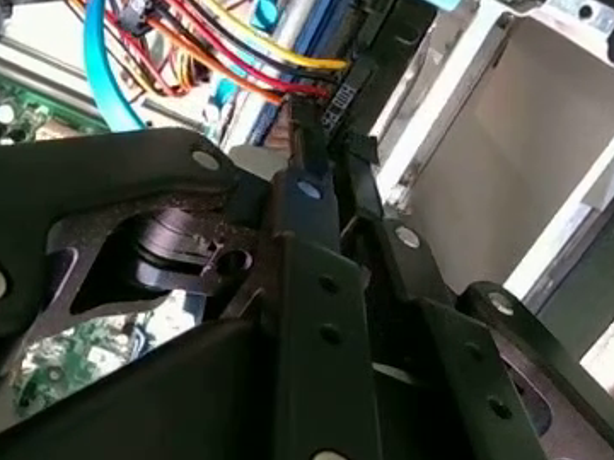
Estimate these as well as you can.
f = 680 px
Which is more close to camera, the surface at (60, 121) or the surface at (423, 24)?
the surface at (423, 24)
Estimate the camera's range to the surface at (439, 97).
6.7 inches
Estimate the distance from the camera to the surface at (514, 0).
6.3 inches
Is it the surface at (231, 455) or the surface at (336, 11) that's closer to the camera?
the surface at (231, 455)
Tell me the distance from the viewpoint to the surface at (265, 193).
4.9 inches
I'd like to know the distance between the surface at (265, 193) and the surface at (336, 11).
2.5 inches
